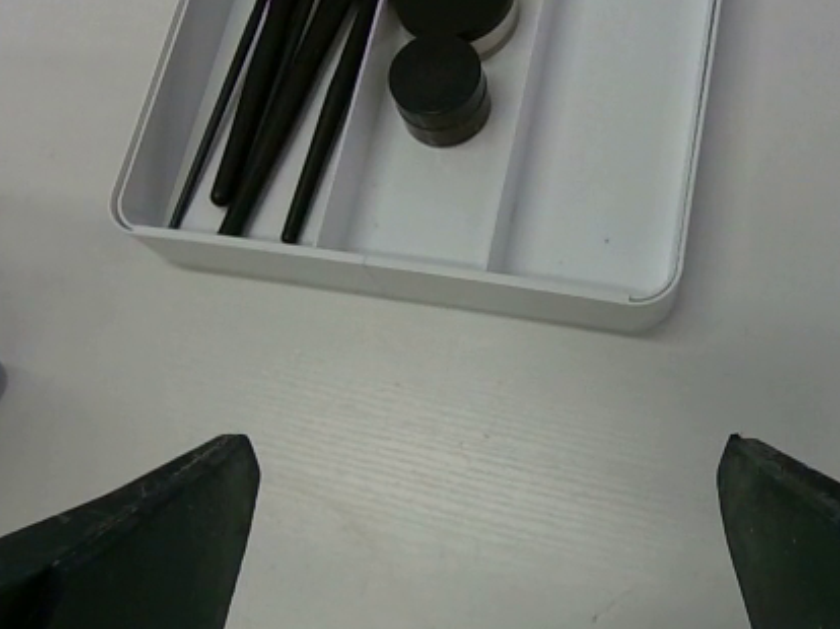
I need the width of the small compact at (437, 72).
Around 0.044 meters, I'd say.
camera to the small compact at (437, 72) distance pls
Roughly 0.379 meters from the viewpoint.
How far does the white tray lie from the point of view of this shot?
Around 0.384 meters.
What is the Euclidean distance between the small compact at (437, 72) and the white tray at (554, 218)?
Roughly 0.089 meters in a straight line.
